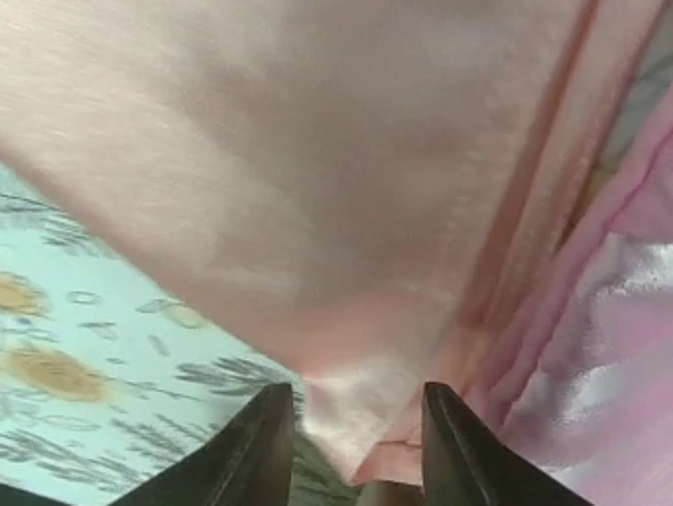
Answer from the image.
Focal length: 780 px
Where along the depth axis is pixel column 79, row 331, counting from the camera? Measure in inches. 7.8 inches.
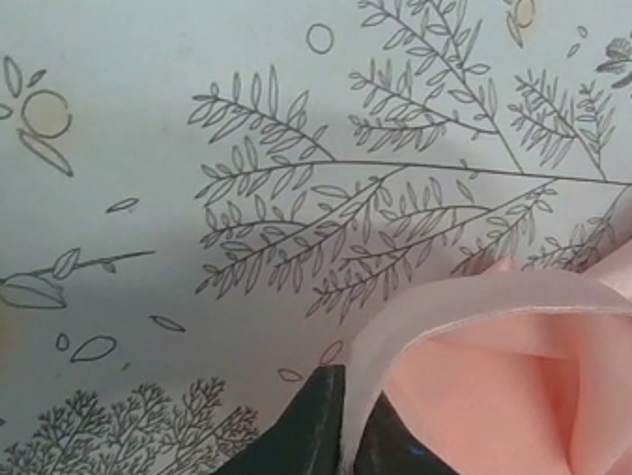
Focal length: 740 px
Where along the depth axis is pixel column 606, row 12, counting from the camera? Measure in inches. 7.9 inches.
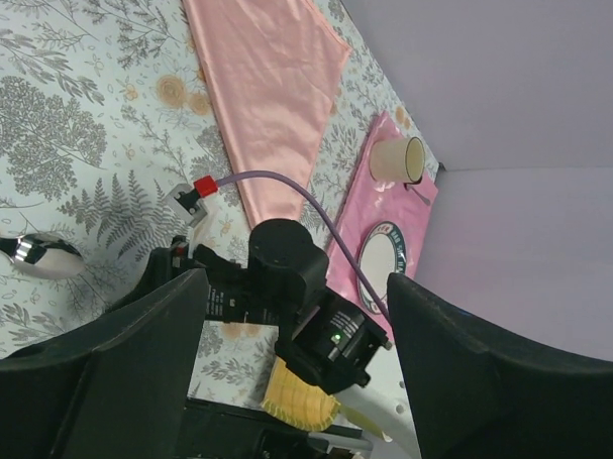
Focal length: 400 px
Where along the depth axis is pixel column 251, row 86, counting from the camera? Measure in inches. 22.4 inches.
